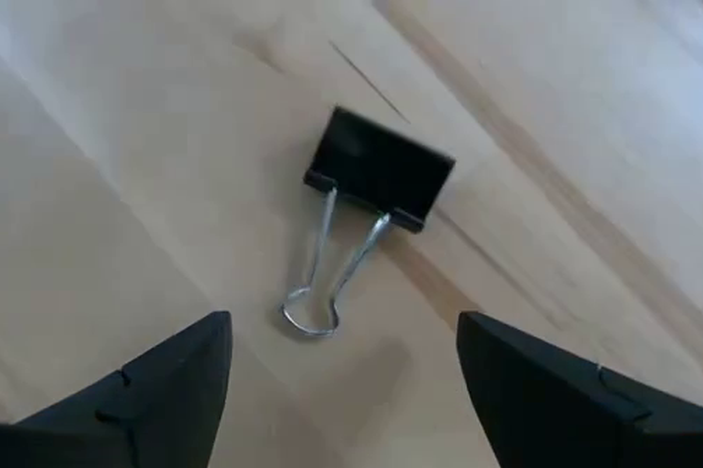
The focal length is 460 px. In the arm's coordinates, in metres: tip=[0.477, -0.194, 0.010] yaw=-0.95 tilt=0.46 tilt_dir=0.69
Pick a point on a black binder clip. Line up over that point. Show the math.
Black binder clip: pixel (376, 168)
Going straight down, the gripper lands at: (348, 326)
Offset right in the image ≈ 0.006 m
Offset up in the image ≈ 0.040 m
Image right, in the arm's axes = (cos(yaw), sin(yaw)) = (cos(-0.95), sin(-0.95)) = (0.582, -0.813)
Image up, in the arm's axes = (-sin(yaw), cos(yaw)) = (0.813, 0.582)
Move = offset right × image right + offset up × image up = 0.006 × (0.582, -0.813) + 0.040 × (0.813, 0.582) = (0.036, 0.018) m
Goal = tip + move = (0.477, -0.194) + (0.036, 0.018) = (0.513, -0.176) m
Distance to move = √(0.036² + 0.018²) = 0.040 m
Already lined up (within 0.02 m)? 0.040 ≥ 0.02, so no
